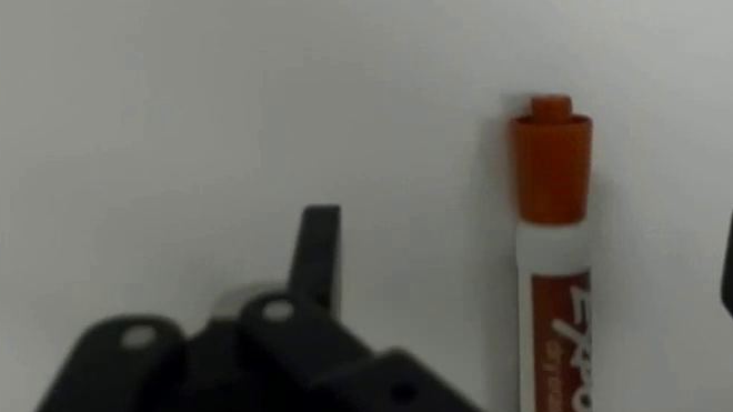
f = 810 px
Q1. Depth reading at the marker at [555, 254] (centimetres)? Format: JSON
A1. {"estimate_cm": 18.8}

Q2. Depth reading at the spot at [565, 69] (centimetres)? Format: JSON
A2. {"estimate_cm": 18.5}

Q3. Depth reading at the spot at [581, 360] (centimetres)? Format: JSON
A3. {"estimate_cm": 19.3}

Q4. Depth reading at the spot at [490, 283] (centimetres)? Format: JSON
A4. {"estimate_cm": 19.7}

